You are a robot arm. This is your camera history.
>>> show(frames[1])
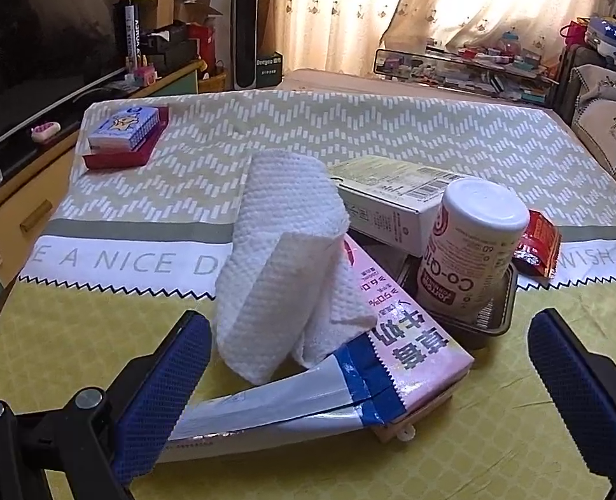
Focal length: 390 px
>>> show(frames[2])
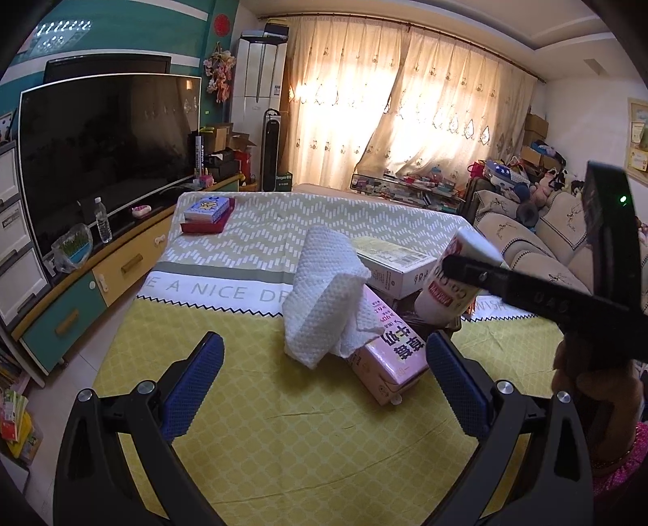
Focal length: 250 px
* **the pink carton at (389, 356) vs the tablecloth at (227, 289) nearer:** The pink carton.
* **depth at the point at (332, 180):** 293.9 cm.
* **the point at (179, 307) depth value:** 23.2 cm.
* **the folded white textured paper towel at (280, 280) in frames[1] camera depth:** 17.1 cm.
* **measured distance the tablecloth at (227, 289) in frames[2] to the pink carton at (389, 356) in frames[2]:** 18.8 cm.
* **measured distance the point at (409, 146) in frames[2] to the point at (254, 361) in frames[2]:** 300.3 cm.
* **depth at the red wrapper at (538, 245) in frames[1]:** 26.5 cm.
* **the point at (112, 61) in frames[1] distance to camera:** 167.4 cm.
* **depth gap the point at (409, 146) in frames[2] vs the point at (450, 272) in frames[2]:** 238.4 cm.
